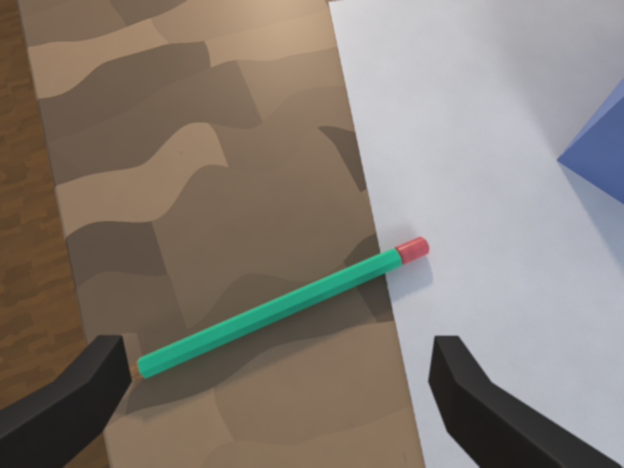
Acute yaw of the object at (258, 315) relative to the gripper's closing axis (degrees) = 24
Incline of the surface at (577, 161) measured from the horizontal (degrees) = 90
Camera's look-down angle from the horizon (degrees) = 69
